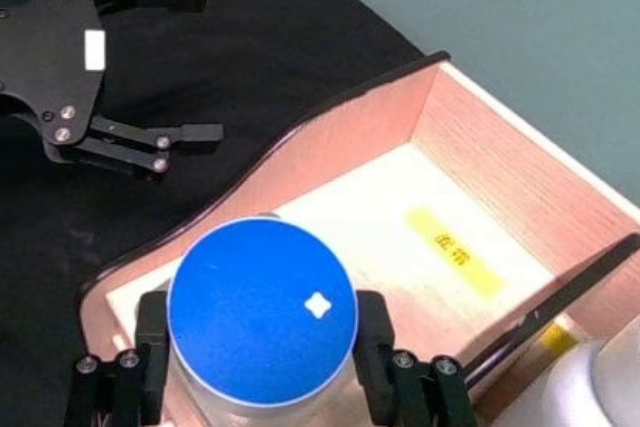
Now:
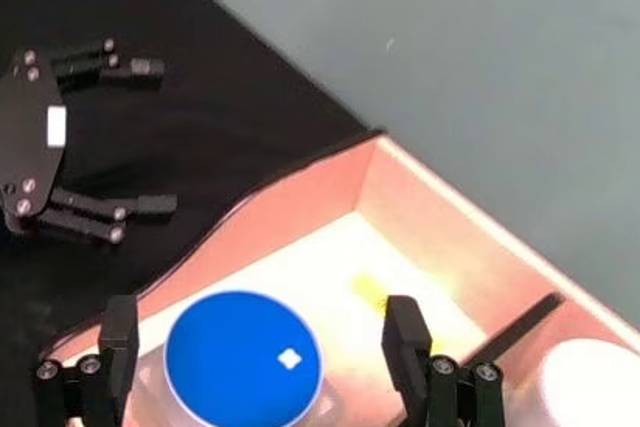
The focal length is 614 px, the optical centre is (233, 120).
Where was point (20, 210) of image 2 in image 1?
[59, 139]
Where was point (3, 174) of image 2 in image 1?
[41, 101]
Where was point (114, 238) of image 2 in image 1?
[157, 168]
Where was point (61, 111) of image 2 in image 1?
[99, 33]
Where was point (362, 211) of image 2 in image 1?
[421, 142]
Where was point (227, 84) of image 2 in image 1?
[271, 6]
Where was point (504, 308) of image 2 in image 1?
[575, 247]
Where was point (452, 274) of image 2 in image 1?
[518, 209]
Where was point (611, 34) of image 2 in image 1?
out of view
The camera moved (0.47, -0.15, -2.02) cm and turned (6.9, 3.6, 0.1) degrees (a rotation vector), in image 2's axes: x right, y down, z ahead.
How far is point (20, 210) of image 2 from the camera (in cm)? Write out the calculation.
In image 1: (59, 139)
Lens distortion: small
Without the rotation = (59, 139) rotated by (-6.9, -3.6, -0.1) degrees = (14, 215)
Shift in x = 14 - 20 = -6 px, too small to triangulate
Depth by eye ≈ 26.5 cm
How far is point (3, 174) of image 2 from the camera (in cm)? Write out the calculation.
In image 1: (41, 101)
Lens distortion: small
Without the rotation = (41, 101) rotated by (-6.9, -3.6, -0.1) degrees = (-3, 176)
Shift in x = -3 - 3 = -6 px, too small to triangulate
Depth by eye ≈ 27.1 cm
